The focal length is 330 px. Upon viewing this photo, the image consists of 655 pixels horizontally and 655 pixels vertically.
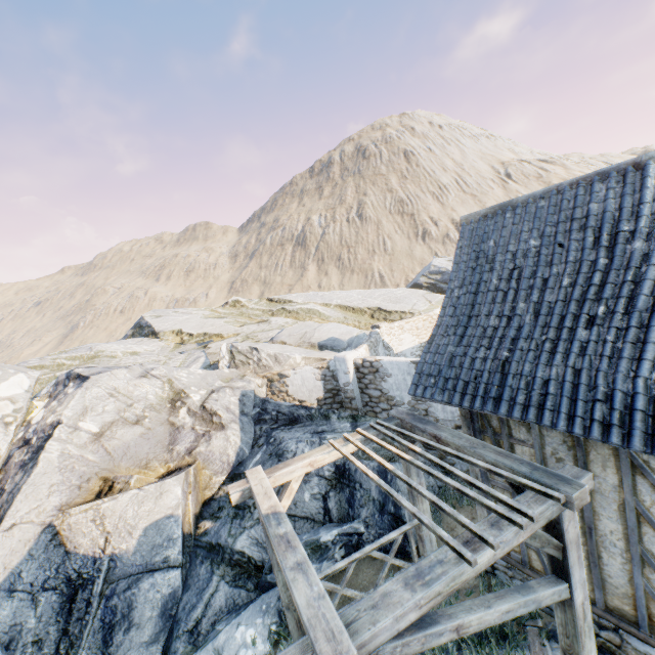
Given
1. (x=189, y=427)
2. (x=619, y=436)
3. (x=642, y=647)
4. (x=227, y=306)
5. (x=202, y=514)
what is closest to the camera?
(x=619, y=436)

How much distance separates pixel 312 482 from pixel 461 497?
353cm

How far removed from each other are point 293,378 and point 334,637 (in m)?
9.85

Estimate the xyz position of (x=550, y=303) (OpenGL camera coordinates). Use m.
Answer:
(3.27, 0.35, -4.82)

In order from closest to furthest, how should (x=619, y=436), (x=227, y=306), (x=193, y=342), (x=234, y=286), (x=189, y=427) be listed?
(x=619, y=436)
(x=189, y=427)
(x=193, y=342)
(x=227, y=306)
(x=234, y=286)

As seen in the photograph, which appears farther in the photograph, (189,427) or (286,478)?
(189,427)

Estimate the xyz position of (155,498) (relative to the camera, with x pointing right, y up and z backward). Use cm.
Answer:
(-376, -374, -714)

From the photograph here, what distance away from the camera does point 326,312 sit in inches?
856

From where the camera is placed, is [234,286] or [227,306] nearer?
[227,306]

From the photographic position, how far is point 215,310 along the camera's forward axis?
872 inches

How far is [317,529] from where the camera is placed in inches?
279

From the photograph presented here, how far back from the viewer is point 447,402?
523 centimetres

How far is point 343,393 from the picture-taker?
11.6 m

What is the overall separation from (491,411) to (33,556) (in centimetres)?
867

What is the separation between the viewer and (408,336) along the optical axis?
17891 millimetres

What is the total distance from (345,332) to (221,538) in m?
10.7

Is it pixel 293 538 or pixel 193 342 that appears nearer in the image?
pixel 293 538

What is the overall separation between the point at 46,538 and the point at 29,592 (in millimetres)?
843

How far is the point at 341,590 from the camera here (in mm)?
5617

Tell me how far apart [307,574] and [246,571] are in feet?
15.4

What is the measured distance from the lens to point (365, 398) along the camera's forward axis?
11.3 meters

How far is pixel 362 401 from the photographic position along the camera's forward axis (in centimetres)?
1141

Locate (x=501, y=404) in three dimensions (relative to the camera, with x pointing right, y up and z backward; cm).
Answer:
(241, -107, -452)
